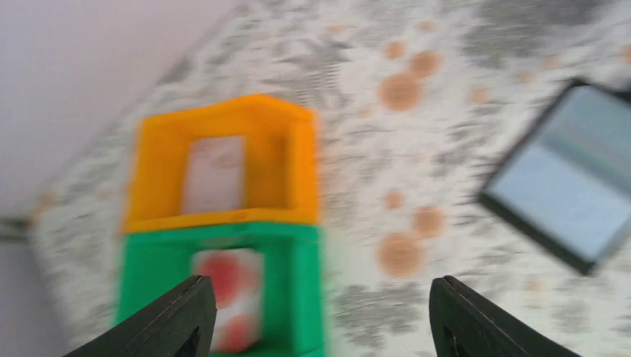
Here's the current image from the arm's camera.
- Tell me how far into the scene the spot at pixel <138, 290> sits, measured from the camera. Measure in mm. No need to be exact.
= 295
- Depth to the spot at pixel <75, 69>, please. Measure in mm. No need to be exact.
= 376
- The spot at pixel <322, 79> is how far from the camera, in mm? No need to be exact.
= 382
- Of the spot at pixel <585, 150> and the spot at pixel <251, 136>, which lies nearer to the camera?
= spot at pixel <585, 150>
